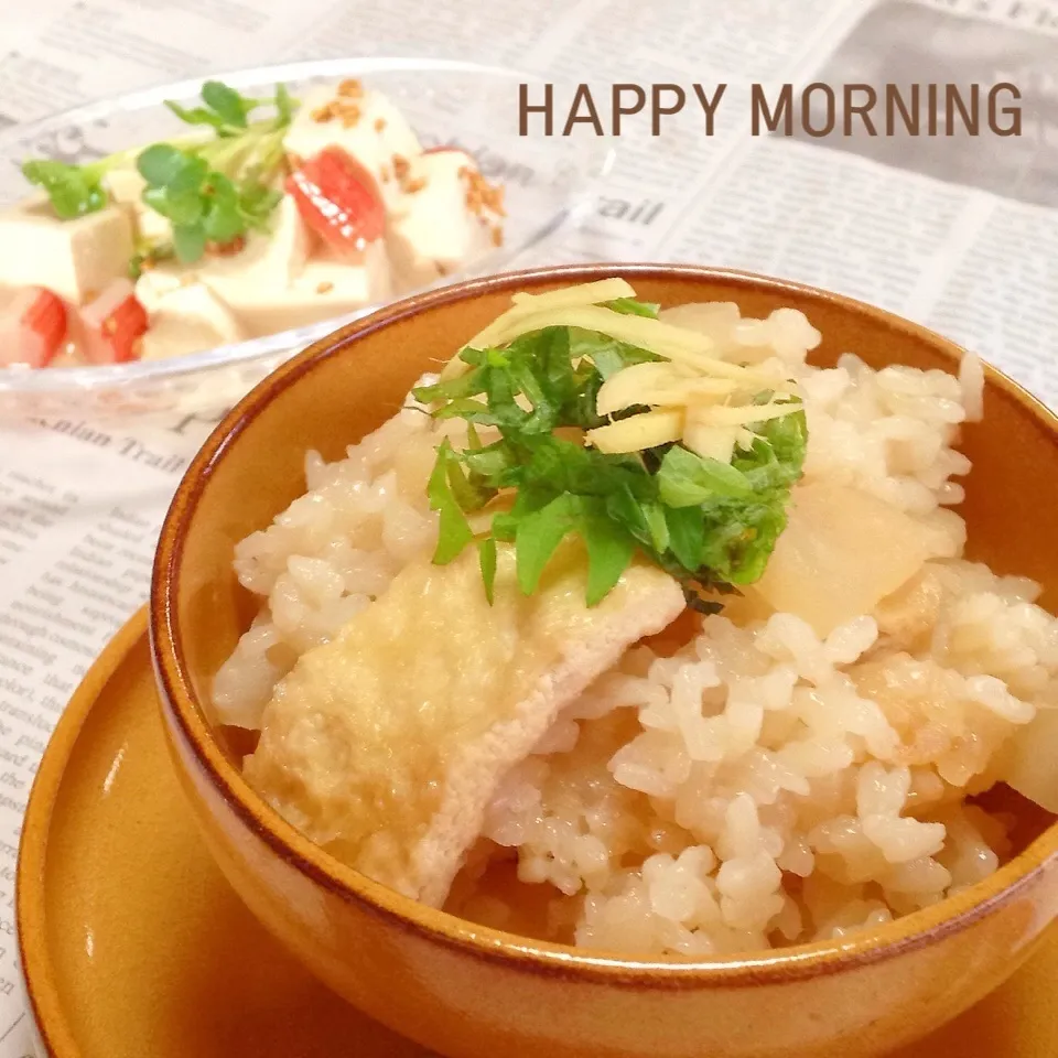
Q: Does the green herb garnish near <598, 484> stretch wider than 0.02 m? Return a boolean.
A: True
Q: Tell me the distance between the fried tofu slice near <439, 705> and the white tofu cube near <322, 292>. Report lengths in meters.
A: 0.187
